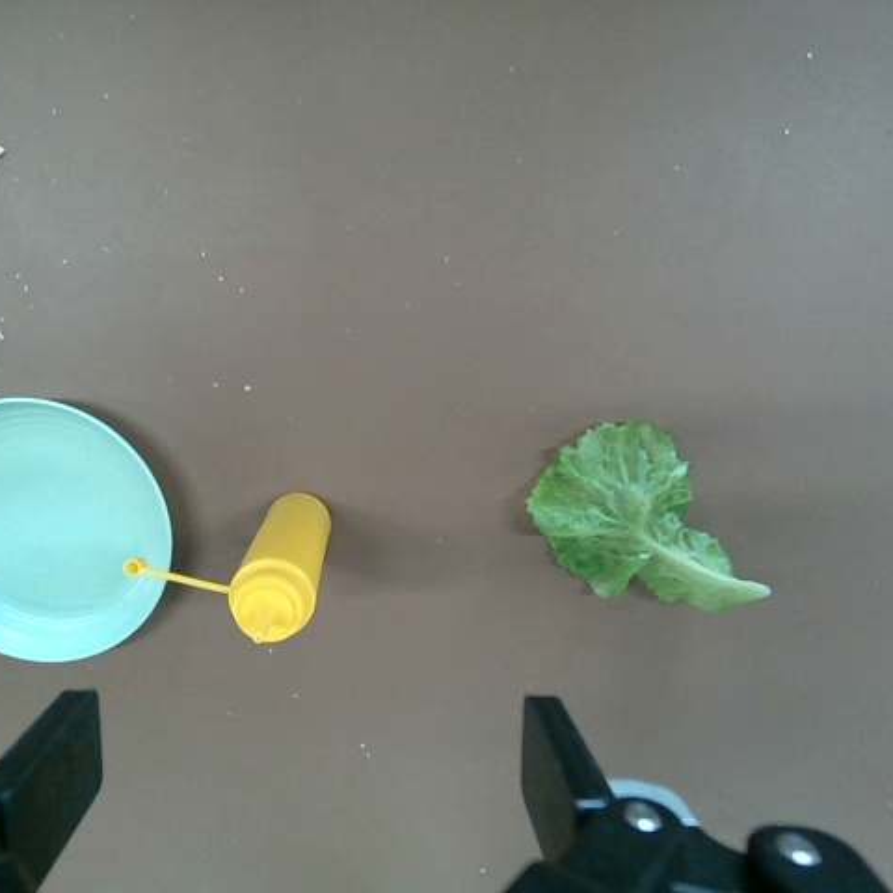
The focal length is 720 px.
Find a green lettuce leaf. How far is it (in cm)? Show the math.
Pixel: (611, 501)
Edge pixels: (578, 441), (678, 600)
Apparent size = sqrt((678 - 578)^2 + (600 - 441)^2) = 188 px
True size ≈ 13.7 cm
Depth = focal length * true size / apparent size = 720 * 13.7 / 188 = 52.5 cm
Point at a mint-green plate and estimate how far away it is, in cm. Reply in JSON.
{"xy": [28, 503], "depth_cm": 52.9}
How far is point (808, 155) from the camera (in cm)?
46.4
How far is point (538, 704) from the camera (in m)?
0.145
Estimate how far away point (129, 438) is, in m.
0.521
